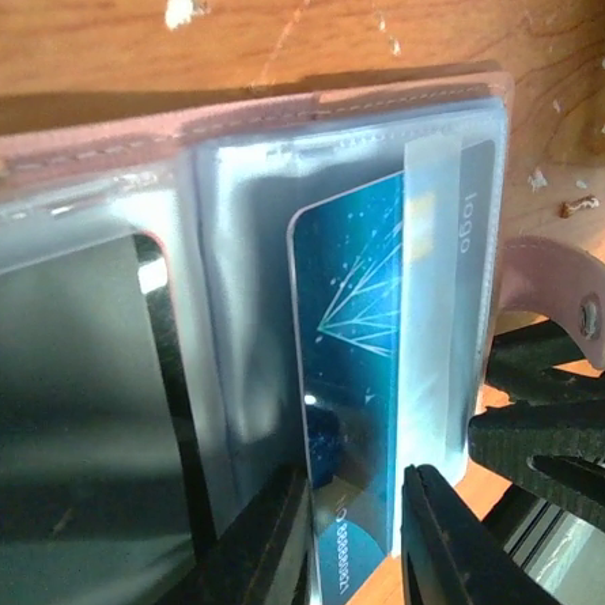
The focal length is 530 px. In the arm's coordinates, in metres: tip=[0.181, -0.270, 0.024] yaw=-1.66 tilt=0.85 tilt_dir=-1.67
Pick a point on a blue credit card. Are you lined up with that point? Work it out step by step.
Blue credit card: at (344, 239)
Where the gripper would land if it went straight down: (347, 492)
Error right in the picture ≈ 0.000 m
Error up in the picture ≈ 0.048 m
Picture right, in the arm's axes = (cos(yaw), sin(yaw)) = (cos(-1.66), sin(-1.66)) = (-0.089, -0.996)
Picture up, in the arm's axes = (-sin(yaw), cos(yaw)) = (0.996, -0.089)
Move = error right × picture right + error up × picture up = 0.000 × (-0.089, -0.996) + 0.048 × (0.996, -0.089) = (0.048, -0.004) m
New position = tip + move = (0.181, -0.270) + (0.048, -0.004) = (0.229, -0.274) m
Length of the move = √(0.048² + (-0.004)²) = 0.048 m
Lined up (within 0.02 m)? 0.048 ≥ 0.02, so no
